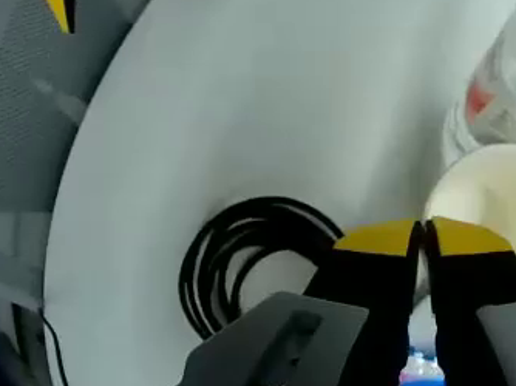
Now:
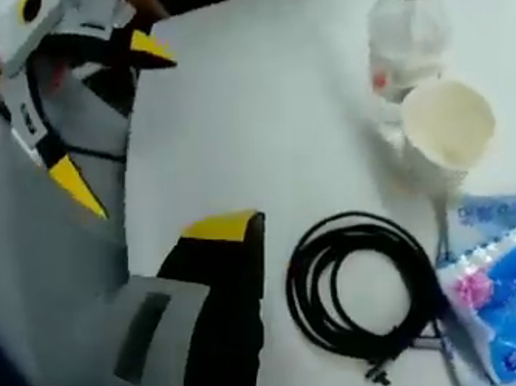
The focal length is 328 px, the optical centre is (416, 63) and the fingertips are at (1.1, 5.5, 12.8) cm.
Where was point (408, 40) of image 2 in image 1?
out of view
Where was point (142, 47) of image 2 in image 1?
out of view
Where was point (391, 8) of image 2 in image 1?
out of view
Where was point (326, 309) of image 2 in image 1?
[223, 285]
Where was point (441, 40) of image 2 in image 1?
out of view
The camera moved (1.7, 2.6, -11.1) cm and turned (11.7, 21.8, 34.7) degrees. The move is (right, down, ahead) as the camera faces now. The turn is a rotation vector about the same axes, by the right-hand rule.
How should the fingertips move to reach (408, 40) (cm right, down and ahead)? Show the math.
In image 1: out of view, so can't triangulate
Depth ≈ 21.6 cm
Right of the camera = (x - centre x) · depth / focal length = (408 - 416) · 21.6 / 328 = -0.5 cm
Down from the camera = (y - centre y) · depth / focal length = (40 - 63) · 21.6 / 328 = -1.5 cm
From the fingertips = (right, down, depth) - fingertips = (-0.5, -1.5, 21.6) - (1.1, 5.5, 12.8) = (-1.6, -7.0, 8.8) cm
Would closing now pinch that exact spot? no
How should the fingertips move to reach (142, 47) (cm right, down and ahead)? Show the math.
In image 1: out of view, so can't triangulate
Depth ≈ 19.6 cm
Right of the camera ≈ -22.1 cm
Down from the camera ≈ -1.3 cm
From the fingertips = (right, down, depth) - fingertips = (-22.1, -1.3, 19.6) - (1.1, 5.5, 12.8) = (-23.2, -6.8, 6.8) cm
Would closing now pinch that exact spot? no
